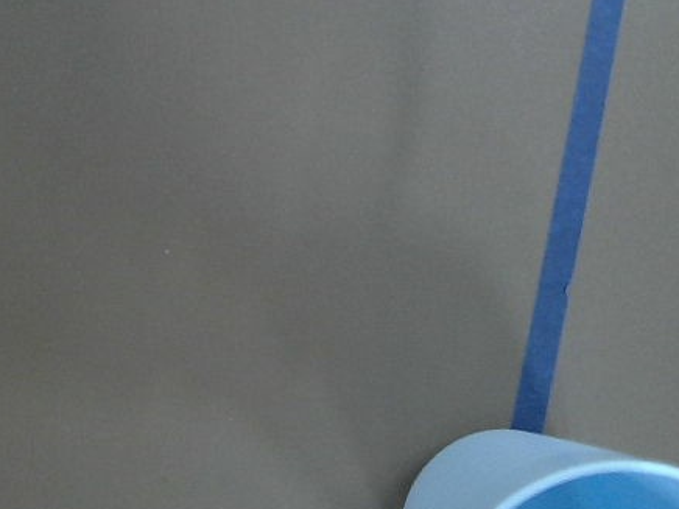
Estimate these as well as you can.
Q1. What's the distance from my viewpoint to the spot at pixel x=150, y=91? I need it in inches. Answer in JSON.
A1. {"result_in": 8.0}

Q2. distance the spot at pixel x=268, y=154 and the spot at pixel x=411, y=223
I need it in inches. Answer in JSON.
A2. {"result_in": 1.8}

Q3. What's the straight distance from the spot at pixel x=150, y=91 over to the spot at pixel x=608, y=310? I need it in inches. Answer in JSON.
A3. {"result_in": 5.8}

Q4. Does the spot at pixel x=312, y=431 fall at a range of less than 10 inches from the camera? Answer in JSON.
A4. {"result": true}

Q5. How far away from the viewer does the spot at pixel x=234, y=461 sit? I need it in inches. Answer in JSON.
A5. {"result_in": 8.2}

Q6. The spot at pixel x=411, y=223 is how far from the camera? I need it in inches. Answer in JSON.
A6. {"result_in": 8.3}

